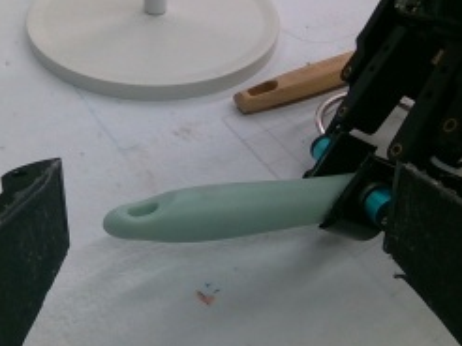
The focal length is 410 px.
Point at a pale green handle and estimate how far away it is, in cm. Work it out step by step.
Position in the image: (211, 213)
Opposite edges: (104, 224), (335, 198)
Apparent size = sqrt((335 - 104)^2 + (224 - 198)^2) = 232 px
True size: about 10.3 cm
Distance from the camera = focal length * true size / apparent size = 410 * 10.3 / 232 = 18.2 cm
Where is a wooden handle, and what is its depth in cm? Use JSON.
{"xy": [314, 79], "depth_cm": 28.2}
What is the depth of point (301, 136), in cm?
26.6
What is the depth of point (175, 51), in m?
0.305
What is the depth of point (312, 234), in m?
0.216
